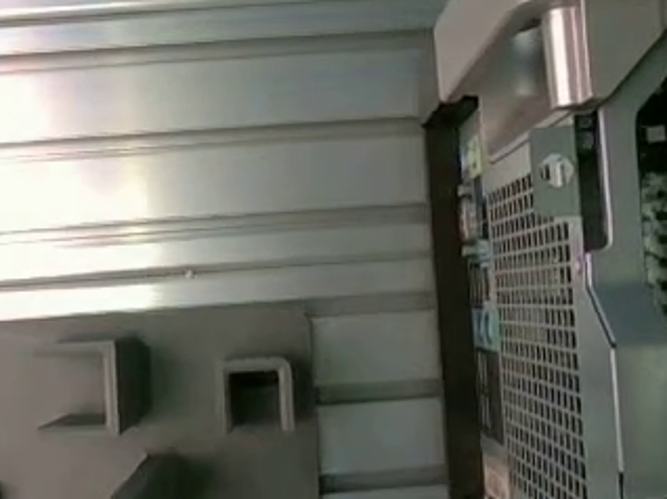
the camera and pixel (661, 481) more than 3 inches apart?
Yes.

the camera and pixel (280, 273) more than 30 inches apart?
No.

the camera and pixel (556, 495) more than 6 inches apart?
Yes.

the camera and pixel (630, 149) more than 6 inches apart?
Yes.

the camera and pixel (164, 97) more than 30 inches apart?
No.

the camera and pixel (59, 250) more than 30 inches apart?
No.

